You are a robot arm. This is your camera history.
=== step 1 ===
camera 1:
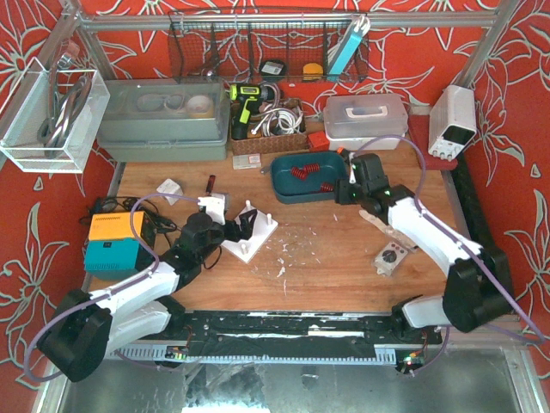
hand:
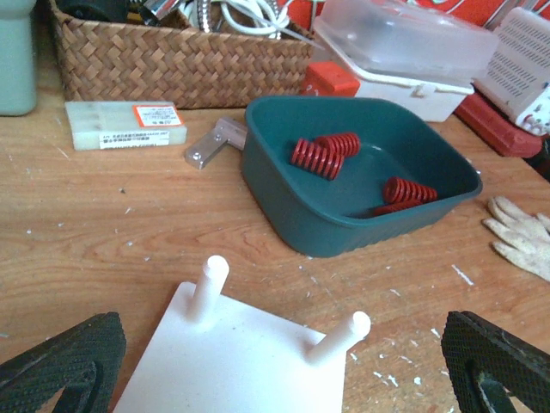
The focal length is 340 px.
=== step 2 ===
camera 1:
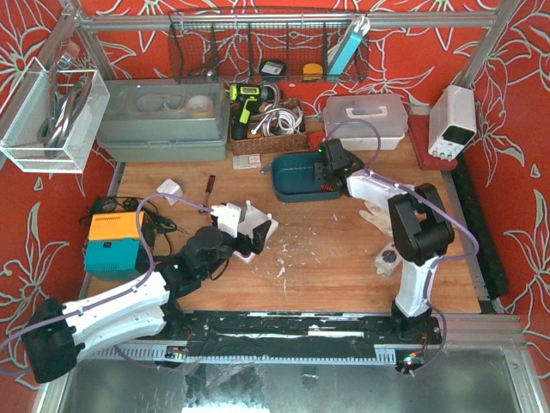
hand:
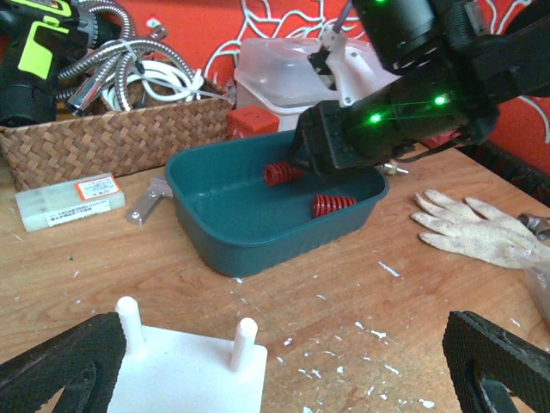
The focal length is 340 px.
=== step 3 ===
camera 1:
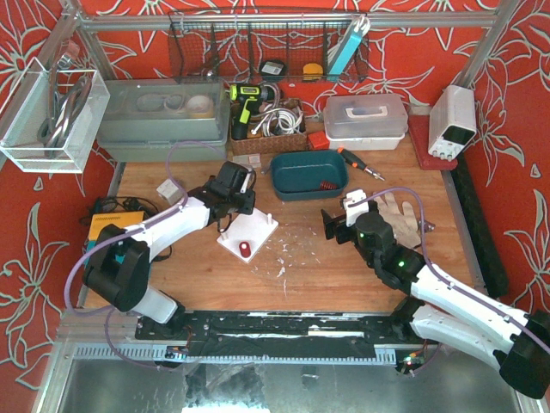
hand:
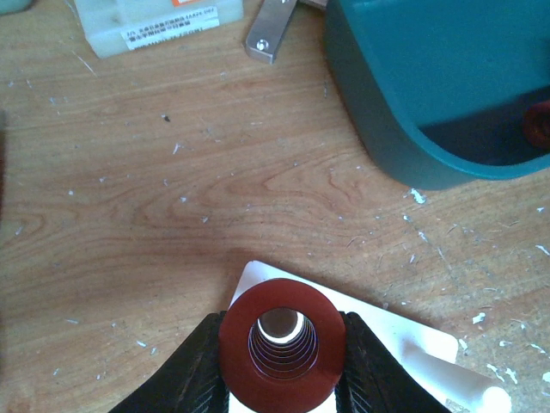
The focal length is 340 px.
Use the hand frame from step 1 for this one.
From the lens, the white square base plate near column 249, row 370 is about 7.7 inches away.
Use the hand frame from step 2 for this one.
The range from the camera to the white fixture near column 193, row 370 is 9.7 inches.
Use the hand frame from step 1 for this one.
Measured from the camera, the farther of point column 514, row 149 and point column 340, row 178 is point column 514, row 149.
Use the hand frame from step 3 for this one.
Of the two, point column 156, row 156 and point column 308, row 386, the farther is point column 156, row 156.
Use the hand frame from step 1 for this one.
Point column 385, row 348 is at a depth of 10.0 inches.
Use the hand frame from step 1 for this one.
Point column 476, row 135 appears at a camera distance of 24.6 inches.
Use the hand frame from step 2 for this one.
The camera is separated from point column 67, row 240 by 13.2 inches.
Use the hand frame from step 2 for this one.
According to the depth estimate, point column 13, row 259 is 12.2 inches from the camera.
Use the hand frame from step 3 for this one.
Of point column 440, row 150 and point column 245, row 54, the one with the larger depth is point column 245, row 54.
